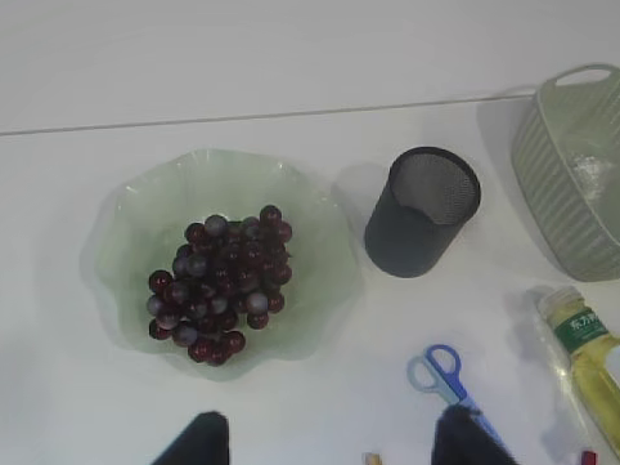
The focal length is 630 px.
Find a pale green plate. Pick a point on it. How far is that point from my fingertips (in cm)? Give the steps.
Where the fingertips would meet: at (333, 454), depth ≈ 12.0 cm
Pale green plate: at (230, 183), depth ≈ 60.0 cm
Ahead = object depth − fingertip depth = 60.0 − 12.0 = 48.0 cm
Right of the fingertips ≈ -8.8 cm
Down from the fingertips ≈ -13.0 cm
Distance = √(ahead² + right² + down²) = √(48.0² + (-8.8)² + (-13.0)²) = 50.5 cm
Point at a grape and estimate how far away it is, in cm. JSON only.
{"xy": [161, 277], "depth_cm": 49.1}
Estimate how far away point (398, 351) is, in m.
0.59
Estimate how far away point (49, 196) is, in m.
0.60
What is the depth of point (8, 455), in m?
0.50
